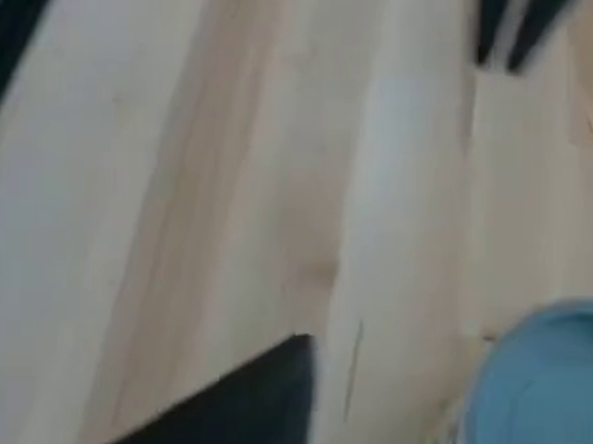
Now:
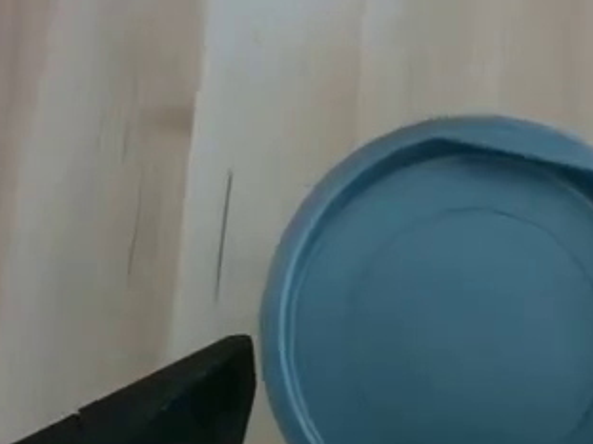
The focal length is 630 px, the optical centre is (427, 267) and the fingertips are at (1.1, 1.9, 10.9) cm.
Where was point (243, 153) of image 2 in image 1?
[371, 305]
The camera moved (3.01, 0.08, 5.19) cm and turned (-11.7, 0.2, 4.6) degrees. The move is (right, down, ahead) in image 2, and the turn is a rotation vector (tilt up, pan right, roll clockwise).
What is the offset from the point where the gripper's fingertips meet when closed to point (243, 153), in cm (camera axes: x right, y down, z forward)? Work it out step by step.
Same point in image 1: (371, 305)
Lens distortion: small
Corrected for the turn = (371, 305) rotated by (11.7, -0.2, -4.6) degrees = (366, 180)
Disparity in x = 366 - 243 = 123 px
Pixels from centre = 366 - 427 = -61 px
Depth = (focal length * move right - pixels from centre * move ahead) / disparity = (630 * 3.01 - (-61) * 5.19) / 123 = (1896.3 - (-316.59)) / 123 = 2212.89 / 123 = 18.0 cm
Right of the camera = (x - centre x) * depth / focal length = (243 - 427) * 18.0 / 630 = -5.3 cm
Down from the camera = (y - centre y) * depth / focal length = (153 - 267) * 18.0 / 630 = -3.3 cm
Offset = (right, down, depth) - fingertips = (-5.3, -3.3, 18.0) - (1.1, 1.9, 10.9) = (-6.4, -5.2, 7.1) cm
Would closing now pinch that exact spot? no
